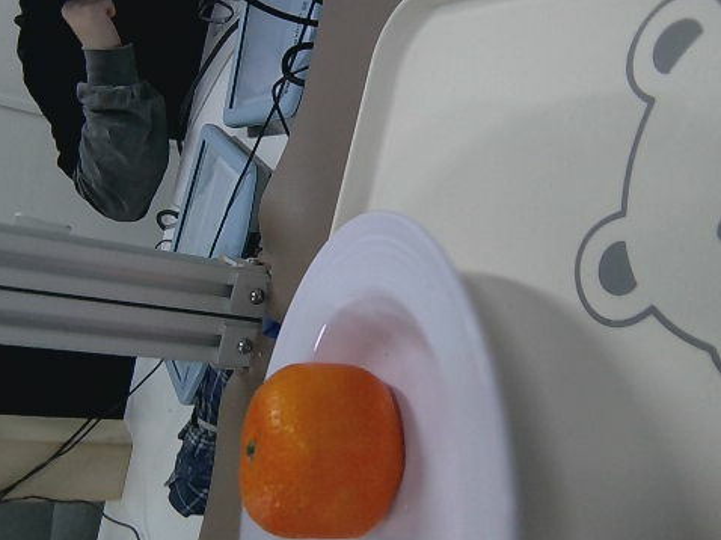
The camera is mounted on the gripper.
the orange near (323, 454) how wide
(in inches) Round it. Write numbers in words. two inches
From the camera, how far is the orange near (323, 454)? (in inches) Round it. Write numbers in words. ten inches
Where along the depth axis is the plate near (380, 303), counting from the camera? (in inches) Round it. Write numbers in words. eleven inches
